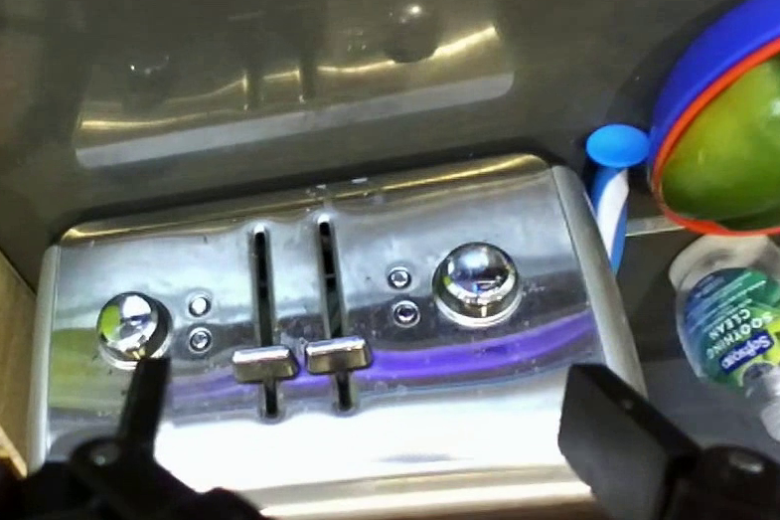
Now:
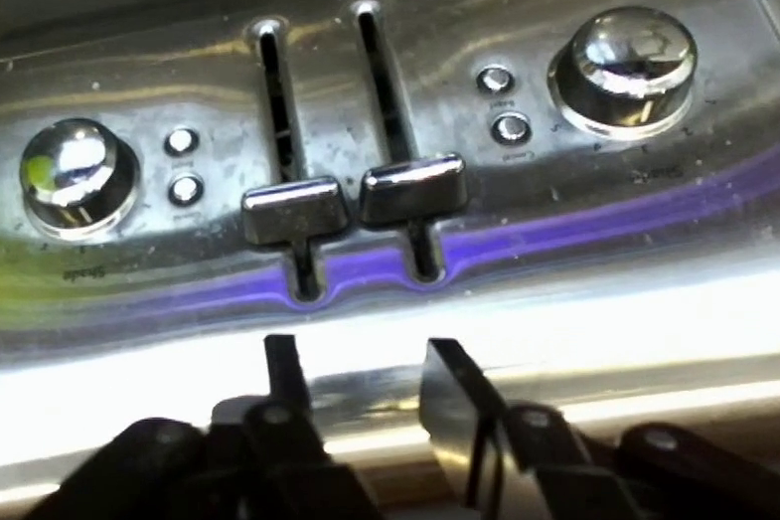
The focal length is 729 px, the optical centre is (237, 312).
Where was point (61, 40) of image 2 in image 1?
[125, 224]
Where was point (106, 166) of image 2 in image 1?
[152, 322]
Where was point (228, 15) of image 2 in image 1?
[235, 217]
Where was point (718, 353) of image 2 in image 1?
[517, 466]
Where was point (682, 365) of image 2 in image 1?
[494, 472]
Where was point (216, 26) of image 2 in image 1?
[227, 225]
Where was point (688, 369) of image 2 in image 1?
[498, 475]
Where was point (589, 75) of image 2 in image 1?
[451, 287]
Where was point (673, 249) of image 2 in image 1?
[494, 399]
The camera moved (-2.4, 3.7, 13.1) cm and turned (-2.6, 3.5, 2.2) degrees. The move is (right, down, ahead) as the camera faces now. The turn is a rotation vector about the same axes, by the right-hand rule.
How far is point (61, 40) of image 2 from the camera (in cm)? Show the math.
In image 1: (125, 224)
Lens distortion: small
Corrected for the turn = (125, 224) rotated by (2.6, -3.5, -2.2) degrees = (74, 194)
Shift in y = 194 - 40 = 154 px
Pixels from centre = 194 - 312 = -118 px
Depth = (focal length * move down - pixels from centre * move ahead) / shift = (729 * 3.7 - (-118) * 13.1) / 154 = (2697.3 - (-1545.8)) / 154 = 4243.1 / 154 = 27.6 cm
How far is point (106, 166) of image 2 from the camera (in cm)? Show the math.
In image 1: (152, 322)
Lens distortion: small
Corrected for the turn = (152, 322) rotated by (2.6, -3.5, -2.2) degrees = (106, 293)
Shift in y = 293 - 166 = 127 px
Pixels from centre = 293 - 312 = -19 px
Depth = (focal length * move down - pixels from centre * move ahead) / shift = (729 * 3.7 - (-19) * 13.1) / 127 = (2697.3 - (-248.9)) / 127 = 2946.2 / 127 = 23.2 cm
